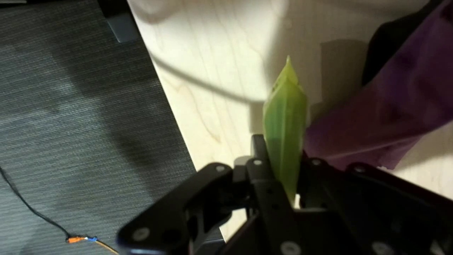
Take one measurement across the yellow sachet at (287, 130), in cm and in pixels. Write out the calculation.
True size ≈ 2.1 cm
Edges: (263, 128), (304, 132)
Size in pixels = √((304 − 263)² + (132 − 128)²) = 41 px
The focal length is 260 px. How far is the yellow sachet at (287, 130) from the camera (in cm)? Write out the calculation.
Distance from the camera = focal length × true size / size in pixels = 260 × 2.1 / 41 = 13.3 cm
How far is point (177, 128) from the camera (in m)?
1.11
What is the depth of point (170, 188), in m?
1.28
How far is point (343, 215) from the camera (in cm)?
8.6
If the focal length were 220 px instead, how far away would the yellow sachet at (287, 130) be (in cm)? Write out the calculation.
Distance from the camera = focal length × true size / size in pixels = 220 × 2.1 / 41 = 11.3 cm
